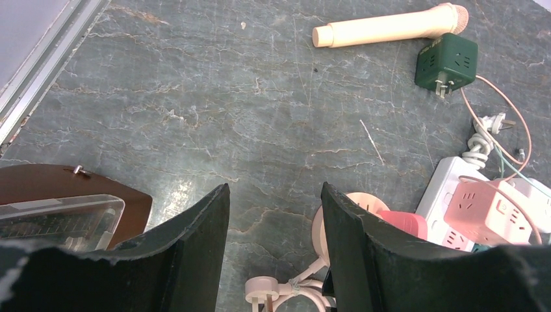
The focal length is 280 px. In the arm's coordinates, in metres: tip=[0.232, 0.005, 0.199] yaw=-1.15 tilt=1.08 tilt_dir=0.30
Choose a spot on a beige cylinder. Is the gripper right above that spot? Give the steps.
Beige cylinder: pixel (425, 24)
Going straight down, the gripper lands at: (241, 202)
Offset right in the picture ~ 0.247 m
Offset up in the picture ~ 0.246 m
Picture right, in the arm's axes = (cos(yaw), sin(yaw)) = (cos(-1.15), sin(-1.15)) = (0.408, -0.913)
Picture up, in the arm's axes = (-sin(yaw), cos(yaw)) = (0.913, 0.408)
Move = offset right * picture right + offset up * picture up = 0.247 * (0.408, -0.913) + 0.246 * (0.913, 0.408) = (0.325, -0.125) m
Goal = tip + move = (0.232, 0.005) + (0.325, -0.125) = (0.557, -0.120) m
Length of the move = sqrt(0.325**2 + (-0.125)**2) = 0.348 m
Lined up (within 0.02 m)? 0.348 >= 0.02, so no
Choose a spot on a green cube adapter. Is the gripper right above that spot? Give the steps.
Green cube adapter: pixel (448, 58)
Going straight down, the gripper lands at: (241, 202)
Offset right in the picture ~ 0.258 m
Offset up in the picture ~ 0.185 m
Picture right, in the arm's axes = (cos(yaw), sin(yaw)) = (cos(-1.15), sin(-1.15)) = (0.408, -0.913)
Picture up, in the arm's axes = (-sin(yaw), cos(yaw)) = (0.913, 0.408)
Move = offset right * picture right + offset up * picture up = 0.258 * (0.408, -0.913) + 0.185 * (0.913, 0.408) = (0.274, -0.160) m
Goal = tip + move = (0.232, 0.005) + (0.274, -0.160) = (0.506, -0.155) m
Length of the move = sqrt(0.274**2 + (-0.160)**2) = 0.317 m
Lined up (within 0.02 m)? 0.317 >= 0.02, so no
